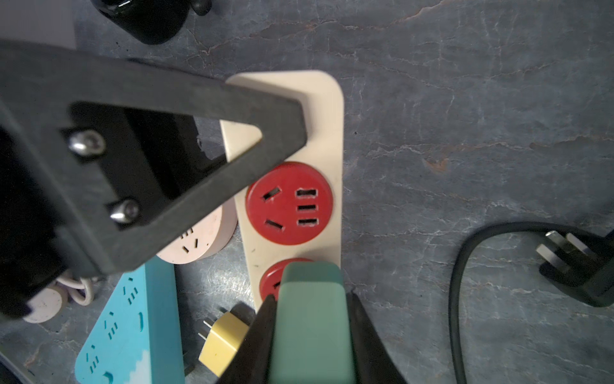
Which one is farther, camera-wise: the yellow adapter at column 223, row 343 or the cream power strip at column 329, row 109? Reply in plain English. -> The yellow adapter, by depth.
Tell me the distance from the viewpoint to pixel column 480, row 97. Reply in plain English. -> 18.4 centimetres.
What distance separates pixel column 245, row 46 from the camera? Reply in plain English. -> That's 24.2 centimetres.
